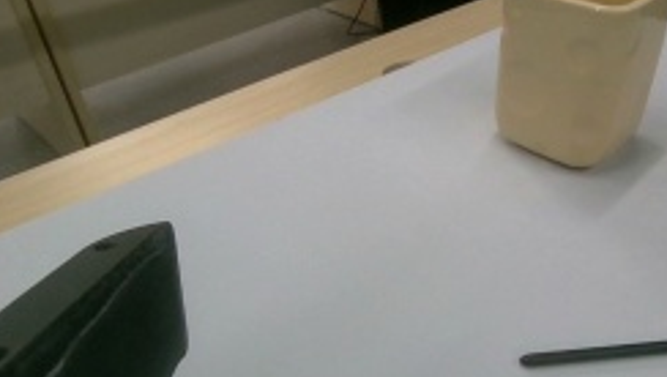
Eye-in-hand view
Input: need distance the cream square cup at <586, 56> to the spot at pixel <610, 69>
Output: 1.7 centimeters.
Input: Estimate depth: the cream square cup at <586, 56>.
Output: 32.3 centimeters.
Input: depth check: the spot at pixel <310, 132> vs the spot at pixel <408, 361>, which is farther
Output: The spot at pixel <310, 132>.
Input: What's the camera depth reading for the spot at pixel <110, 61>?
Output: 147.9 centimeters.
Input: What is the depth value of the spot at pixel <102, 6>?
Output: 141.1 centimeters.
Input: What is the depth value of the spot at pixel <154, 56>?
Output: 153.2 centimeters.
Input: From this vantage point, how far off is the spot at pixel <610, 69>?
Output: 32.4 centimeters.
